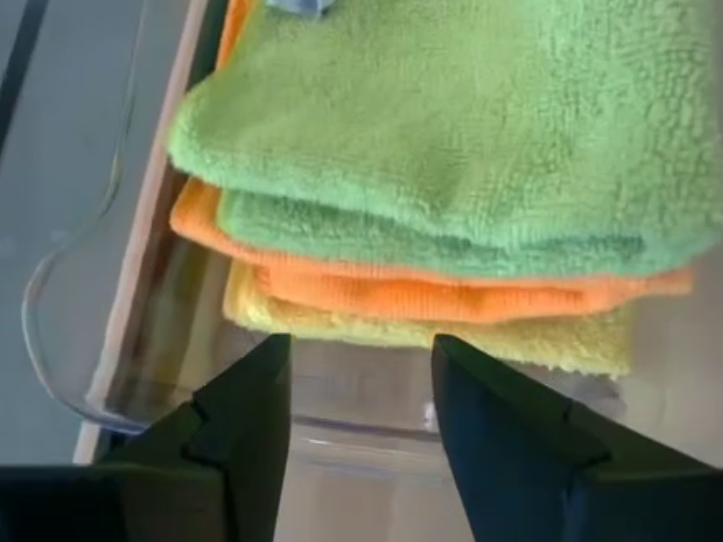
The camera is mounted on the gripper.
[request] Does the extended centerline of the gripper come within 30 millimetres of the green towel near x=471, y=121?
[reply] no
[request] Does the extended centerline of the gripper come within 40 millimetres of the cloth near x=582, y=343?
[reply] no
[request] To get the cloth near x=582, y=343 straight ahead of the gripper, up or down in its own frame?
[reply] down
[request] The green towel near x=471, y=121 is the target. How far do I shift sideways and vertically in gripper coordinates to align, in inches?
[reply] 1.3 inches right, 1.7 inches up
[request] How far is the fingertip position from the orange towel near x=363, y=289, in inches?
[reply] 2.5 inches
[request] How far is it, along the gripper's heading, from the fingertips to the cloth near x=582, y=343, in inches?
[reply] 2.2 inches
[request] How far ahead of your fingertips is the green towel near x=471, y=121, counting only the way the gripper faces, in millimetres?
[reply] 55 millimetres
